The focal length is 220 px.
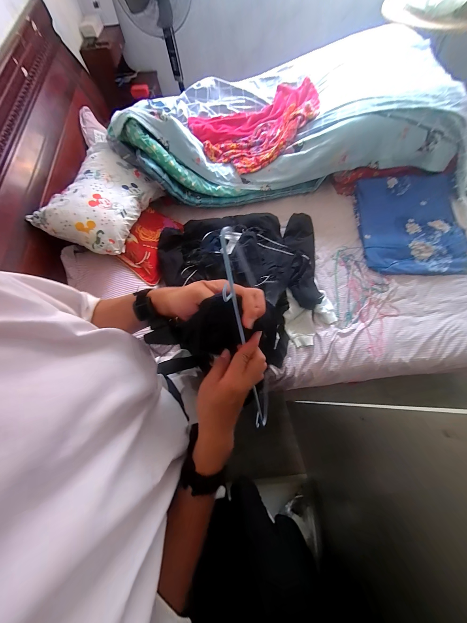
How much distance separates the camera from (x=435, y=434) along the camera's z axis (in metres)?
1.009

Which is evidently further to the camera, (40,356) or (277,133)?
(277,133)

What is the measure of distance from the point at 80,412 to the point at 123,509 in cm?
9.8

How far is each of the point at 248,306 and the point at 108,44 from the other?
271.5cm

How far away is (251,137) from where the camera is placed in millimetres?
1388

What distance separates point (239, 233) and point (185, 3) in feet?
6.817

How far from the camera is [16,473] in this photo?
155 millimetres

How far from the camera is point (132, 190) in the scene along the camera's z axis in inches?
42.89

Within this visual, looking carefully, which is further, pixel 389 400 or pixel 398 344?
pixel 389 400

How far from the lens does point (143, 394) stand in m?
0.305

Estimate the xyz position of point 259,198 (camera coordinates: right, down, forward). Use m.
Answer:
(0.162, -0.697, 1.372)

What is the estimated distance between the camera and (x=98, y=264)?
1155 millimetres

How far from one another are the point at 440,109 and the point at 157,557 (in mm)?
1902

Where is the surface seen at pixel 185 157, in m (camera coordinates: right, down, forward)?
(-0.257, -0.833, 1.203)

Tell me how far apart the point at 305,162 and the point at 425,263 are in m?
0.845

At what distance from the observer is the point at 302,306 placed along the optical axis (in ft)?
3.531

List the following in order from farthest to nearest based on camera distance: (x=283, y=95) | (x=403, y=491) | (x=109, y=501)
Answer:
1. (x=283, y=95)
2. (x=403, y=491)
3. (x=109, y=501)

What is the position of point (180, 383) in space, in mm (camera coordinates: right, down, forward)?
(-117, 158, 490)

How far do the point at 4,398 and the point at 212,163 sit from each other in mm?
1453

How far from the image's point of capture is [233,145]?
1.341m

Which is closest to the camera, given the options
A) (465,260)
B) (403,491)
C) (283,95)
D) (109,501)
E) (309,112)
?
(109,501)

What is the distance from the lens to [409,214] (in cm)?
128.0
